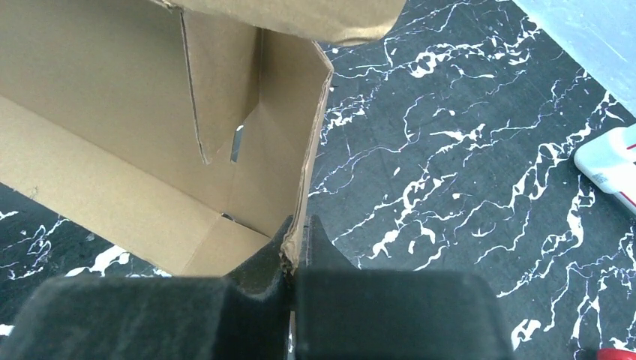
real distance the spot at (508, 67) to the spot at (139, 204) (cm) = 40.2
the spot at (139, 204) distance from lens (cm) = 24.5
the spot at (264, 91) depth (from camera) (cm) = 14.7
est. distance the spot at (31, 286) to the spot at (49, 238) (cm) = 3.3
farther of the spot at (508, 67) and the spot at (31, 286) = spot at (508, 67)
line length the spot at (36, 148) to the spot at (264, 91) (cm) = 21.6
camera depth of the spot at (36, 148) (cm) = 24.6
